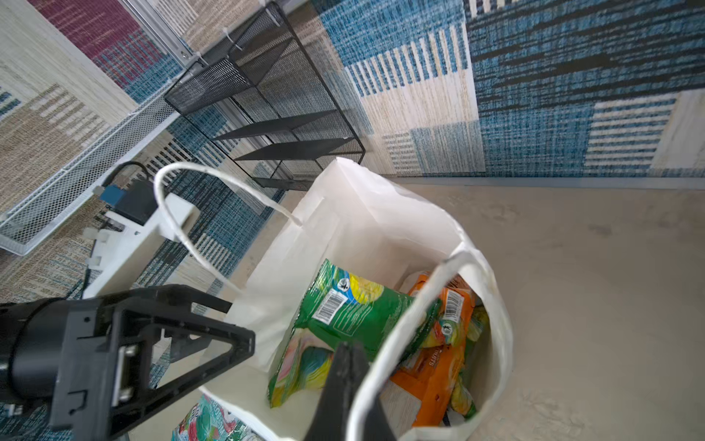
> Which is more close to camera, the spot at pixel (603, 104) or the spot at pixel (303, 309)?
spot at pixel (303, 309)
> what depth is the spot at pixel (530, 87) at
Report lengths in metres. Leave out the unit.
0.352
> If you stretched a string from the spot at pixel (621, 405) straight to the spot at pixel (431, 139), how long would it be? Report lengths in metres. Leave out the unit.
0.420
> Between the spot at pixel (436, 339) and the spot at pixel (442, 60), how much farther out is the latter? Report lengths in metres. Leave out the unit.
0.120
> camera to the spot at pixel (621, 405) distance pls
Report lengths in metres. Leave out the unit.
0.244
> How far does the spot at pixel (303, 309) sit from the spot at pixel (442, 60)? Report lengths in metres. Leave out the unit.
0.386
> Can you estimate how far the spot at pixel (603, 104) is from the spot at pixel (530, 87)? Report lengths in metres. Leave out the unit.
0.088
